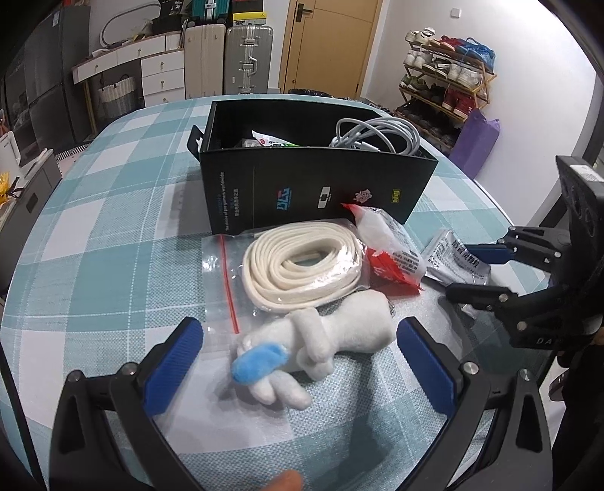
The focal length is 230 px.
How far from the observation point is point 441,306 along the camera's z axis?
15.5 centimetres

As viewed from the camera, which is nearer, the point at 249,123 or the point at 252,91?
the point at 249,123

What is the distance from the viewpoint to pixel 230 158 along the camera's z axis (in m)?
0.116

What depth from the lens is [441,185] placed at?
28.8cm

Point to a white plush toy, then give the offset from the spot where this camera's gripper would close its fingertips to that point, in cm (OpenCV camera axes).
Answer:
(321, 336), offset (0.9, 0.1, -3.7)

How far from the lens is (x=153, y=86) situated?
3.731ft

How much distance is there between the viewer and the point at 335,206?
0.167 m

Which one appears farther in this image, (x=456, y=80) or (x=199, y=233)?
(x=456, y=80)

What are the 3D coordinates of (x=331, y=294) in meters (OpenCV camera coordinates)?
(0.017, 0.024, 0.127)

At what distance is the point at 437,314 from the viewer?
0.492 feet

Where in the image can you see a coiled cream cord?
[302, 268]

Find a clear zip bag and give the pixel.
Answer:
(223, 272)

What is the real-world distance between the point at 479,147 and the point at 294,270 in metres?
1.469

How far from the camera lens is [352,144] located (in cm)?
18.8

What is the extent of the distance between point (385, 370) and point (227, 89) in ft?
6.321

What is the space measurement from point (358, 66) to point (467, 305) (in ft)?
8.775

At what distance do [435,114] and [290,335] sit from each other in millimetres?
1819

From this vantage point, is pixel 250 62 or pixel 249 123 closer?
pixel 249 123

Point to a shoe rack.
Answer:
[446, 76]

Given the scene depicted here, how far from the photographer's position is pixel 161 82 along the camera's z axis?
44.86 inches

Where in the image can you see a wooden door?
(328, 45)

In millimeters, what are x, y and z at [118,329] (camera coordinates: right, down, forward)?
(-116, 50, 107)

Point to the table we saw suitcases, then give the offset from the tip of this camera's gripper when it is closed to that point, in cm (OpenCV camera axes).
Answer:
[247, 60], offset (-38.6, -141.8, 110.2)
